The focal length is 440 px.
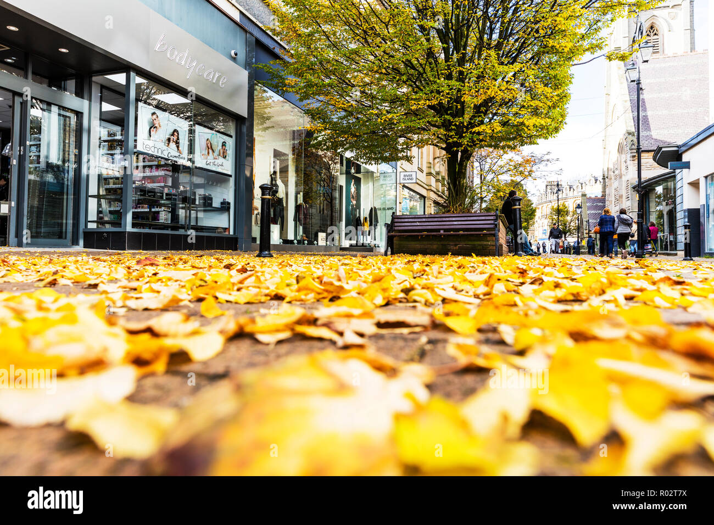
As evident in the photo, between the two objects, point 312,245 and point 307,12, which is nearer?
point 307,12

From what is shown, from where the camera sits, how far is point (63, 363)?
1.16 m

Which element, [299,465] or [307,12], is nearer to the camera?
[299,465]

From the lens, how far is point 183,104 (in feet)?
38.8

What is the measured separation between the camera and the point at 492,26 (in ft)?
40.3

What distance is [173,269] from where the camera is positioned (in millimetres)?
4422

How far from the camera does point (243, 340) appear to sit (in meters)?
1.52

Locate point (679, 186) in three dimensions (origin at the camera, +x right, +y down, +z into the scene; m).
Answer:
(16.38, -3.86, 22.17)

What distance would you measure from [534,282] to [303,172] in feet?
48.0

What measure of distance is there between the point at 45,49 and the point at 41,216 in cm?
347

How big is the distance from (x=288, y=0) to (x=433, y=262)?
960cm

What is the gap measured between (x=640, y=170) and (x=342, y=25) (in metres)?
14.0

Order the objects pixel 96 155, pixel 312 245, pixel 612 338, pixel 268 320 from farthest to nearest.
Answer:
pixel 312 245, pixel 96 155, pixel 268 320, pixel 612 338

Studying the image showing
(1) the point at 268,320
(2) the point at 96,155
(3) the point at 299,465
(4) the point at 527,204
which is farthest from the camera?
(4) the point at 527,204

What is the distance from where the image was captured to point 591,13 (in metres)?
11.8

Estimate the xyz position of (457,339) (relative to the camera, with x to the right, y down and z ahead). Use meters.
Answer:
(0.35, 0.27, 1.52)

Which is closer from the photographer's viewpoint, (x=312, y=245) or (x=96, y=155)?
(x=96, y=155)

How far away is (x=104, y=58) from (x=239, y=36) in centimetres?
524

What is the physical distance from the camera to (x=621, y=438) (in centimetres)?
78

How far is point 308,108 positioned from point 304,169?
2.55m

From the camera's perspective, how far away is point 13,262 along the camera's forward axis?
5254mm

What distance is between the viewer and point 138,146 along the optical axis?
10.4 m

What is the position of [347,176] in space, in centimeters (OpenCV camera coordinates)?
(-45, -425, 2161)
